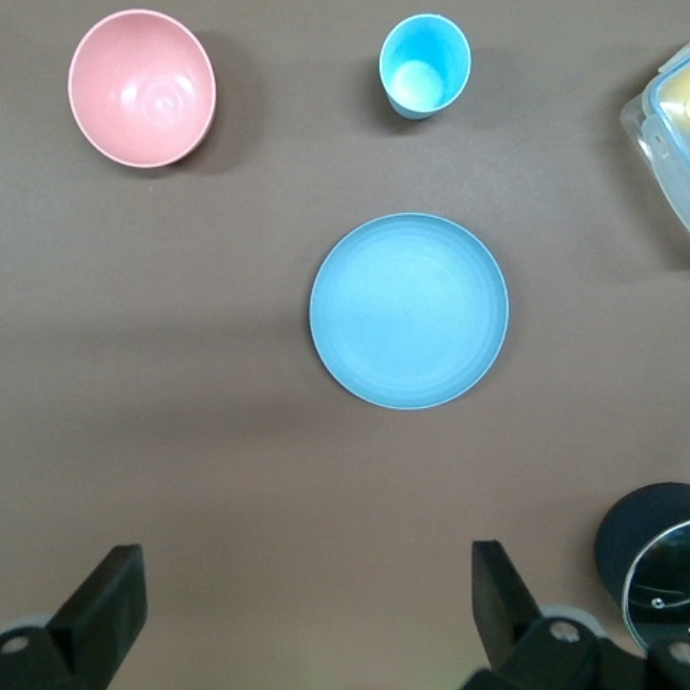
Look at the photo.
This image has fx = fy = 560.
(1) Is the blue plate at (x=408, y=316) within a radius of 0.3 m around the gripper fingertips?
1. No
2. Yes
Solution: 1
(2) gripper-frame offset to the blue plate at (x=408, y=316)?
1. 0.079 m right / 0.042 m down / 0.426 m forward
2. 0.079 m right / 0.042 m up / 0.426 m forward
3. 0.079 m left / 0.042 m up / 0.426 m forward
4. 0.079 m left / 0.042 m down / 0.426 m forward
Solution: 2
